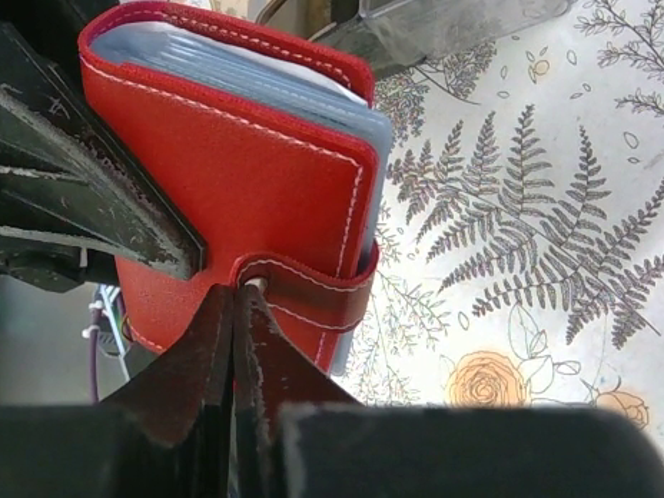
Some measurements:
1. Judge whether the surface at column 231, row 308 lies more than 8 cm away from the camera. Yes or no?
yes
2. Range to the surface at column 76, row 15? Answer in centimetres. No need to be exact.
It's 15 cm away.
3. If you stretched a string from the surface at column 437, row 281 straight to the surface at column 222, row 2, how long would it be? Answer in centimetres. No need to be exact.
roughly 33 cm
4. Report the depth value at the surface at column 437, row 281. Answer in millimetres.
The depth is 332 mm.
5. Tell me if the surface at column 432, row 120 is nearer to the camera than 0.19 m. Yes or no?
no
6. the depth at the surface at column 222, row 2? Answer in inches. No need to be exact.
It's about 20 in away.
